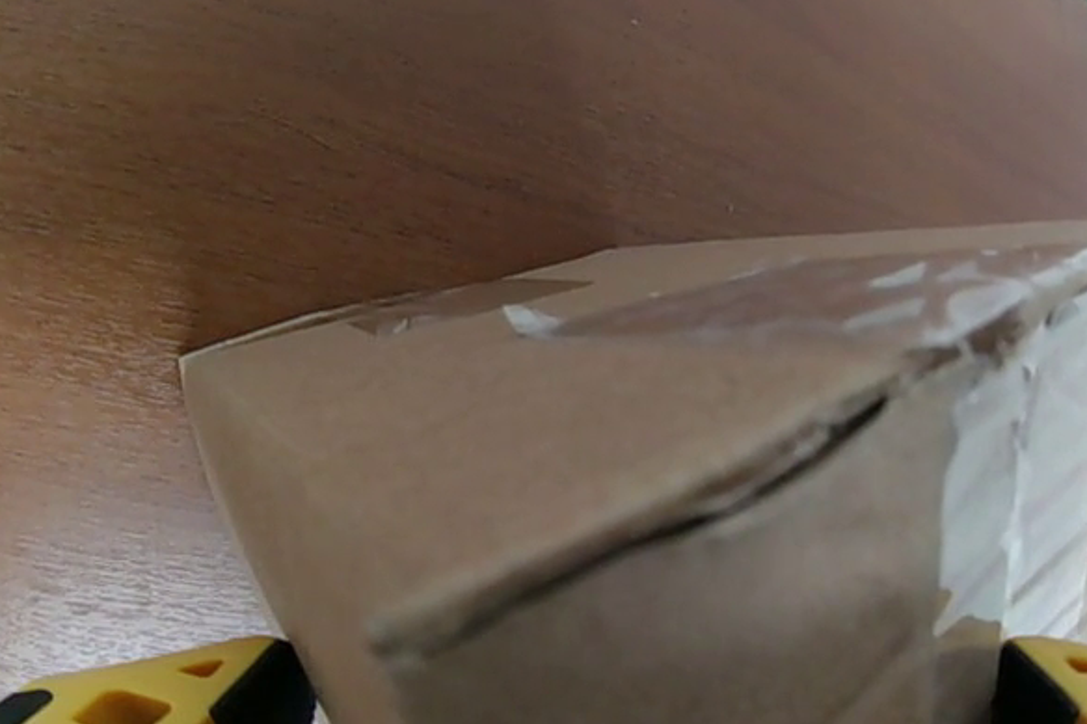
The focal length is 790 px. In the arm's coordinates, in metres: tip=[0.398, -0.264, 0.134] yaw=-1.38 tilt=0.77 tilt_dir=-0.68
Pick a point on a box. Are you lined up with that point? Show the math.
Box: at (661, 542)
Where the gripper would land if lowered straight down: (670, 683)
Gap right in the image ≈ -0.023 m
Gap up in the image ≈ 0.032 m
Image right, in the arm's axes = (cos(yaw), sin(yaw)) = (cos(-1.38), sin(-1.38)) = (0.190, -0.982)
Image up, in the arm's axes = (-sin(yaw), cos(yaw)) = (0.982, 0.190)
Move = gap right × image right + gap up × image up = -0.023 × (0.190, -0.982) + 0.032 × (0.982, 0.190) = (0.027, 0.029) m
Goal = tip + move = (0.398, -0.264) + (0.027, 0.029) = (0.425, -0.235) m
Length of the move = √(0.027² + 0.029²) = 0.040 m
Lined up (within 0.02 m)? 0.040 ≥ 0.02, so no
